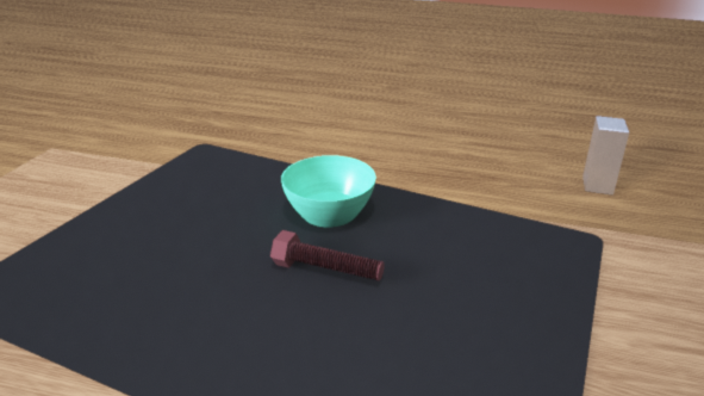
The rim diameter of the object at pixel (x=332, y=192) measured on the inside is 105 mm.
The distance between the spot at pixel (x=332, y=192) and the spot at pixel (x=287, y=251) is 147 mm.
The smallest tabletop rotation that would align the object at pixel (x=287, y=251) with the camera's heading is 69°.
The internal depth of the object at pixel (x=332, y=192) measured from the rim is 41 mm.
